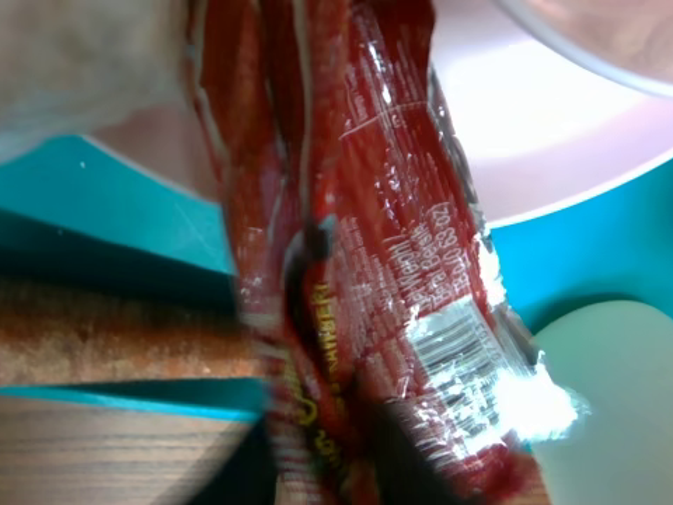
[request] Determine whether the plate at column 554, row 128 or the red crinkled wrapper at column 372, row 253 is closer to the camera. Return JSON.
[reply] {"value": "red crinkled wrapper"}
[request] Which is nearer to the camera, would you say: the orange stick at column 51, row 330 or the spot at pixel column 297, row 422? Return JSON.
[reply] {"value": "spot at pixel column 297, row 422"}
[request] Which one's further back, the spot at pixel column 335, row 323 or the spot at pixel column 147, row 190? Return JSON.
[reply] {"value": "spot at pixel column 147, row 190"}
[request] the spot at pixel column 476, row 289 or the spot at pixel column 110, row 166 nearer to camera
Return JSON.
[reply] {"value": "spot at pixel column 476, row 289"}
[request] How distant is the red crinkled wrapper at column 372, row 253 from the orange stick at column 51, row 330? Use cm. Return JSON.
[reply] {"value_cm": 7.8}
